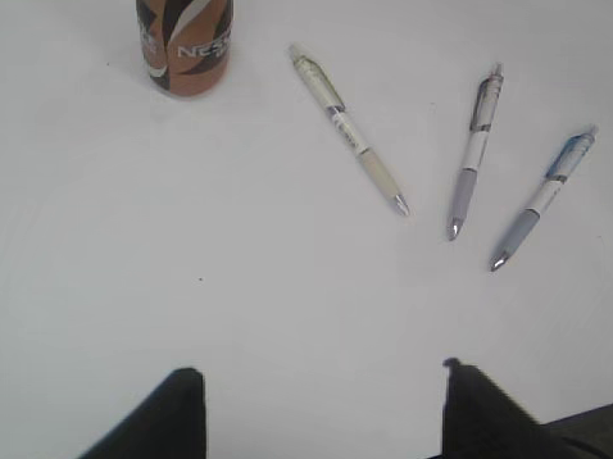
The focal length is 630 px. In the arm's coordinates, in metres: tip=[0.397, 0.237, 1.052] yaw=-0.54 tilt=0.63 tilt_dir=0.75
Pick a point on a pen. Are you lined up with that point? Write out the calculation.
Pen: pixel (309, 71)
Going straight down, the gripper lands at: (227, 400)
Gap right in the image ≈ 0.049 m
Gap up in the image ≈ 0.232 m
Image right, in the arm's axes = (cos(yaw), sin(yaw)) = (cos(-0.54), sin(-0.54)) = (0.858, -0.514)
Image up, in the arm's axes = (-sin(yaw), cos(yaw)) = (0.514, 0.858)
Move = gap right × image right + gap up × image up = 0.049 × (0.858, -0.514) + 0.232 × (0.514, 0.858) = (0.161, 0.174) m
Goal = tip + move = (0.397, 0.237) + (0.161, 0.174) = (0.558, 0.411) m
Length of the move = √(0.161² + 0.174²) = 0.237 m
Lined up (within 0.02 m)? 0.237 ≥ 0.02, so no
